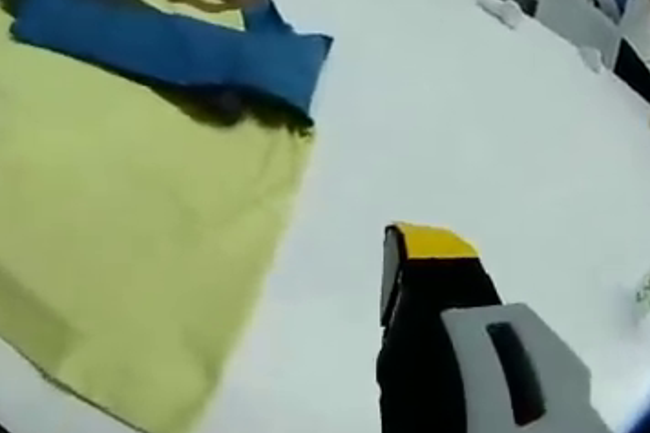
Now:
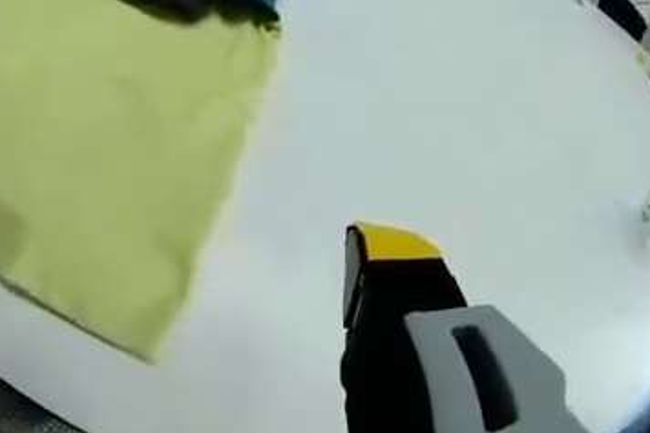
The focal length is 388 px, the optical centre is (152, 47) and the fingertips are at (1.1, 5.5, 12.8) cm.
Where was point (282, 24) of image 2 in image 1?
[315, 129]
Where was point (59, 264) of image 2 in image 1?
[97, 361]
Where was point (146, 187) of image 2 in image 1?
[182, 294]
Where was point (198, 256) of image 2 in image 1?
[226, 358]
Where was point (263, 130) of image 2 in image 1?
[294, 235]
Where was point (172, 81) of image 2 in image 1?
[209, 189]
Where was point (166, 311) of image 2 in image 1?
[194, 406]
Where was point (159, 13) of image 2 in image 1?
[197, 114]
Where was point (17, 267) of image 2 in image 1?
[63, 367]
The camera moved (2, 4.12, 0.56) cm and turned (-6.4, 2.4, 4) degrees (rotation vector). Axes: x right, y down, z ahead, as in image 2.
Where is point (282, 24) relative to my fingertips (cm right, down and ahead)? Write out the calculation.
Match in image 1: (315, 129)
Lens distortion: too large to triangulate
Depth ≈ 30.5 cm
Right of the camera ≈ 10.6 cm
Down from the camera ≈ -1.9 cm
From the fingertips = (right, down, depth) - fingertips = (10.6, -1.9, 30.5) - (1.1, 5.5, 12.8) = (9.5, -7.4, 17.7) cm
Between the fingers? no
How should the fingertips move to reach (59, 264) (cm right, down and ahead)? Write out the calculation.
Match in image 1: (97, 361)
Lens distortion: too large to triangulate
Depth ≈ 14.9 cm
Right of the camera ≈ -4.1 cm
Down from the camera ≈ 9.6 cm
From the fingertips = (right, down, depth) - fingertips = (-4.1, 9.6, 14.9) - (1.1, 5.5, 12.8) = (-5.2, 4.1, 2.1) cm
Between the fingers? no
